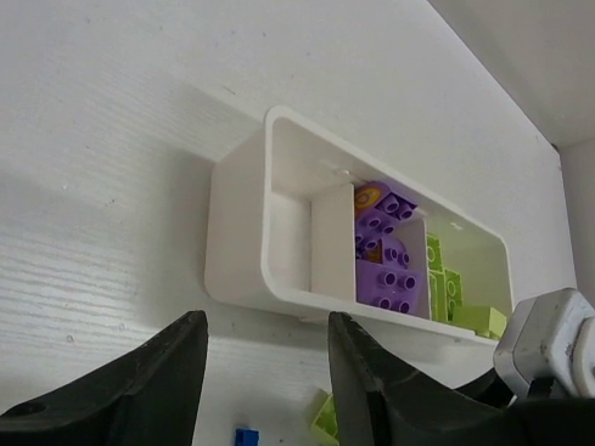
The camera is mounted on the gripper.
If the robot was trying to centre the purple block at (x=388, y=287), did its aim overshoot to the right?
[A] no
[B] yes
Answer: [A] no
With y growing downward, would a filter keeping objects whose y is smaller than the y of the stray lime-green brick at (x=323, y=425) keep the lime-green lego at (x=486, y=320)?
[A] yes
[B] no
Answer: [A] yes
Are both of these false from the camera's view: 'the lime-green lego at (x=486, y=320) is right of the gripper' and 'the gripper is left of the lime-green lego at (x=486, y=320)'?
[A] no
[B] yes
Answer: [A] no
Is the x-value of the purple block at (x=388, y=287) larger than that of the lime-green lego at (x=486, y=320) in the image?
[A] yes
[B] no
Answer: [B] no
